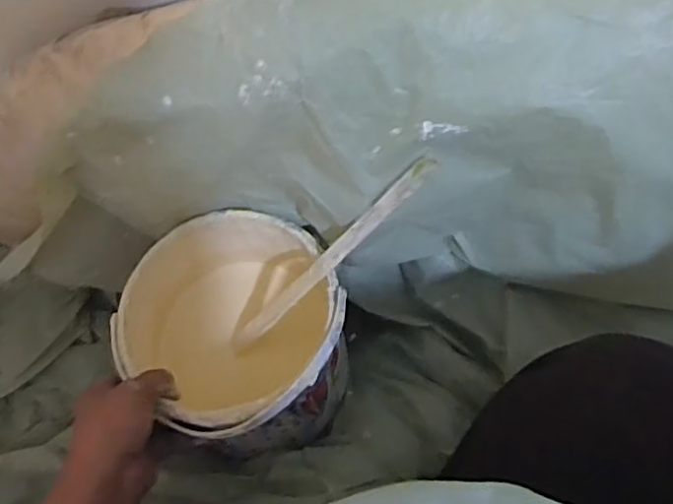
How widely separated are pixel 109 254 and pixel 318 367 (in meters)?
0.282

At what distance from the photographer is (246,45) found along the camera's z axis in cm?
39.9

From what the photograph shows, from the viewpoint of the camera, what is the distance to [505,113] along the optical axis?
1.276 ft

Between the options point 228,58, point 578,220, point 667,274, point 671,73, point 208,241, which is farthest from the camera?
point 208,241

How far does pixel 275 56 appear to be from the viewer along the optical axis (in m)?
0.393

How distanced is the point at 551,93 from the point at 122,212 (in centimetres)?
36.5

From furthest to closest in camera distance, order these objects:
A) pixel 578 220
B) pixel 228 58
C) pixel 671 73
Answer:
pixel 578 220
pixel 228 58
pixel 671 73

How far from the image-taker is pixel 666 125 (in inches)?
15.01

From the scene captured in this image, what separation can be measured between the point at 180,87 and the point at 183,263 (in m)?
0.194

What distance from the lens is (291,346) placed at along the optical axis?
2.015 ft

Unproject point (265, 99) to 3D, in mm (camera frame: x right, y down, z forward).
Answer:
(-46, -99, 416)

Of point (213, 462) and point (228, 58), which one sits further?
point (213, 462)

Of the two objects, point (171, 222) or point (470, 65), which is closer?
point (470, 65)

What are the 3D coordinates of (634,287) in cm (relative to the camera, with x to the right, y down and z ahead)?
(25.9, 3.1, 55.8)

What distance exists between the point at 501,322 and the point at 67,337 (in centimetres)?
46.2

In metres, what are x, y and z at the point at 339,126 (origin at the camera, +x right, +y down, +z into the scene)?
(0.002, -0.083, 0.425)

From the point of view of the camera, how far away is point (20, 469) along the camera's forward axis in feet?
2.111

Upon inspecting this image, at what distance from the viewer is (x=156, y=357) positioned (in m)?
0.581

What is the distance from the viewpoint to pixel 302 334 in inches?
24.35

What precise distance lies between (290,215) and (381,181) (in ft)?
0.364

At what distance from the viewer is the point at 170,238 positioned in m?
0.554

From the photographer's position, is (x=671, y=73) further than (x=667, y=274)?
No

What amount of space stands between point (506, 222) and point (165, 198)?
0.284m
